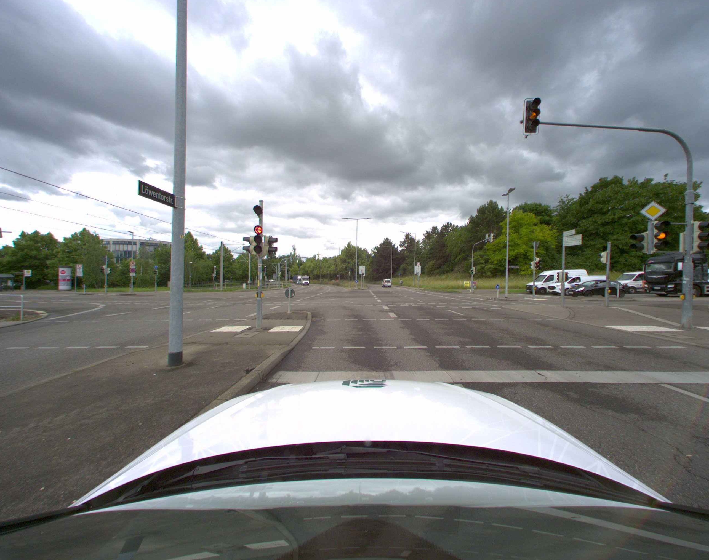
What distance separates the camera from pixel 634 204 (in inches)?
1543

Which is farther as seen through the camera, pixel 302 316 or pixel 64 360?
pixel 302 316

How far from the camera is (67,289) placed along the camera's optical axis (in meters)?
45.9

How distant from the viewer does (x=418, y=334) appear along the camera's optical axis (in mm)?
7248

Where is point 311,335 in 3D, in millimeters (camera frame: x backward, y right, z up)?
(-7424, -1187, -1503)

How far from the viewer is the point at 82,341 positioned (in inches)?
279

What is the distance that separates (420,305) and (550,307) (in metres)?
6.45

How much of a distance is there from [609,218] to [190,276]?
236 ft

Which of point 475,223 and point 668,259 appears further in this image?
point 475,223

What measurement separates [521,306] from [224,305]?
1718 centimetres

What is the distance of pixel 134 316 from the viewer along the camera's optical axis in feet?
39.9

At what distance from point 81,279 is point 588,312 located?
214ft

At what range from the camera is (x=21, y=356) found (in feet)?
18.9

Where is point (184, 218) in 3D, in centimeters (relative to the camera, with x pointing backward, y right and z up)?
(-442, -276, 98)

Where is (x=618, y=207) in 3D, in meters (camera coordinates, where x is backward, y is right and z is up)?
(-41.08, 41.56, 11.29)

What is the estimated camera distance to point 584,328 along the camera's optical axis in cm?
795

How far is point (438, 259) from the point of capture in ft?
233

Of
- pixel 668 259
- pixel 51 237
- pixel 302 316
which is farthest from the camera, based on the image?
pixel 51 237

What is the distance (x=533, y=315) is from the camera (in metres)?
10.9

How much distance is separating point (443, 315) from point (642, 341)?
5.78 metres

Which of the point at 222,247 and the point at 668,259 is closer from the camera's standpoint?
the point at 668,259

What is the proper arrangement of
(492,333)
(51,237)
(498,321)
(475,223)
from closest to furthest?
(492,333)
(498,321)
(475,223)
(51,237)

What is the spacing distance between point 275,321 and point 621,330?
10.7 m
